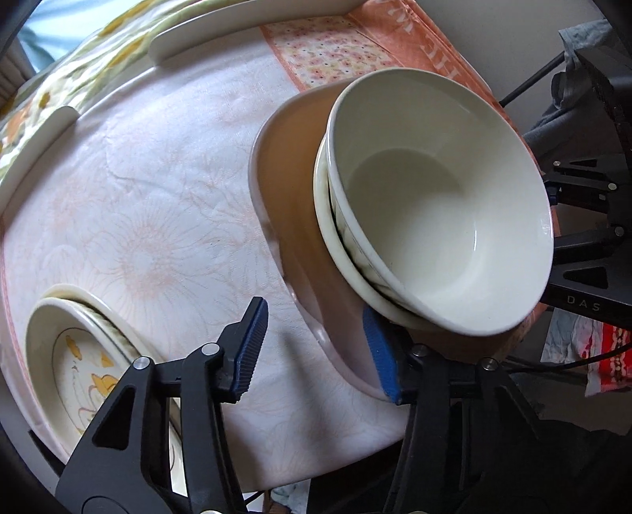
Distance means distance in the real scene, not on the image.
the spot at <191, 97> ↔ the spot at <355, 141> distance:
6.0in.
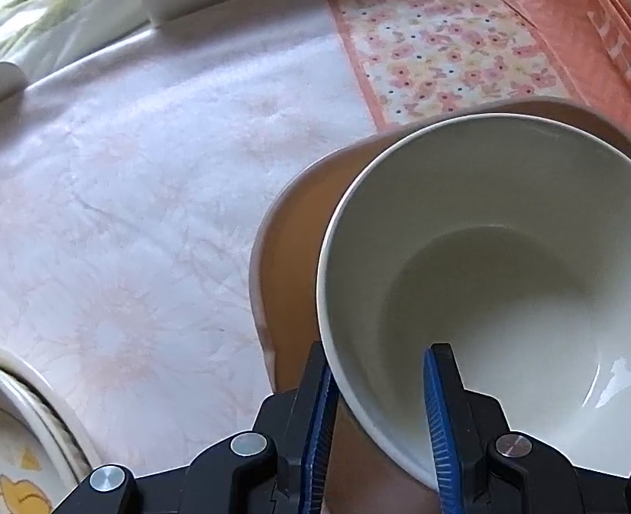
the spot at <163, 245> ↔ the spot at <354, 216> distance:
5.2in.
